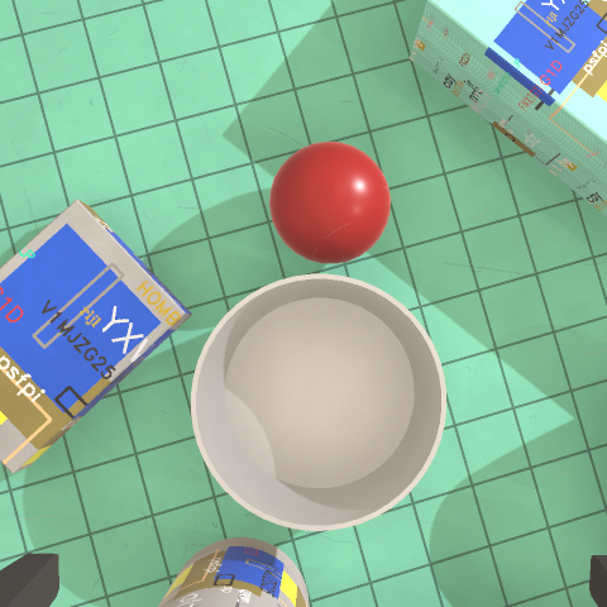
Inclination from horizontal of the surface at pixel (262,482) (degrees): 80
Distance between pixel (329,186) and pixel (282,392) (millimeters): 107
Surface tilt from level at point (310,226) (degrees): 38
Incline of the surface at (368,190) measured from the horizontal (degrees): 37
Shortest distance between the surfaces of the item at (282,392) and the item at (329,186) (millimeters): 8
